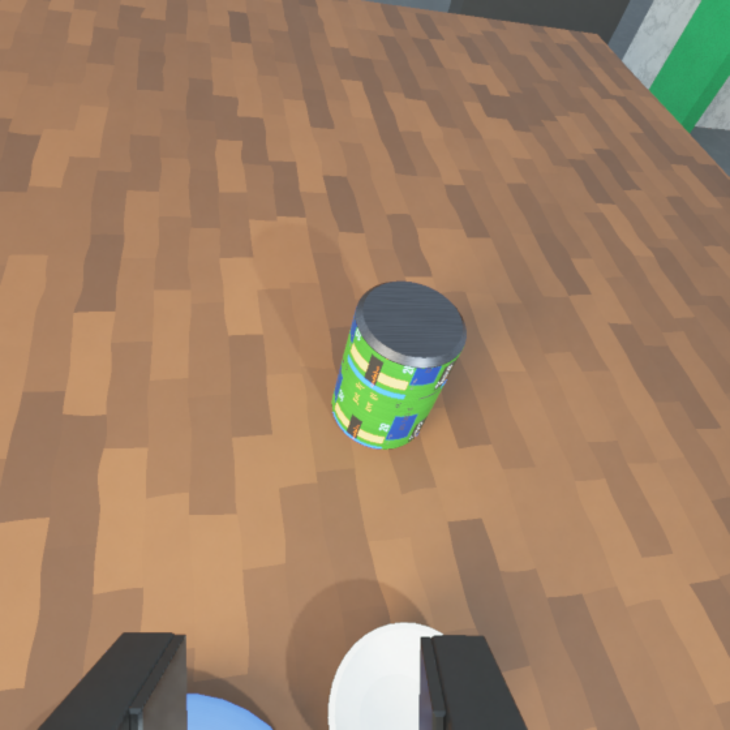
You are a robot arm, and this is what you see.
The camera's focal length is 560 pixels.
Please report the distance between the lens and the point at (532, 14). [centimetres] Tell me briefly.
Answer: Roughly 173.8 centimeters from the viewpoint.
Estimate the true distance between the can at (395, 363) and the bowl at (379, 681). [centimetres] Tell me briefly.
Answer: ~18.5 centimeters
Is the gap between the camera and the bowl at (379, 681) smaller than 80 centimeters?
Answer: yes
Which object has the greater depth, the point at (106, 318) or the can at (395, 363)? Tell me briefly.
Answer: The point at (106, 318) is further away.
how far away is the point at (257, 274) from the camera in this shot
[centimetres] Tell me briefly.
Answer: 51.1 centimeters.
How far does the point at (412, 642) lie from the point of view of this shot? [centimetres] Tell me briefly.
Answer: The point at (412, 642) sits about 32.7 centimeters away.
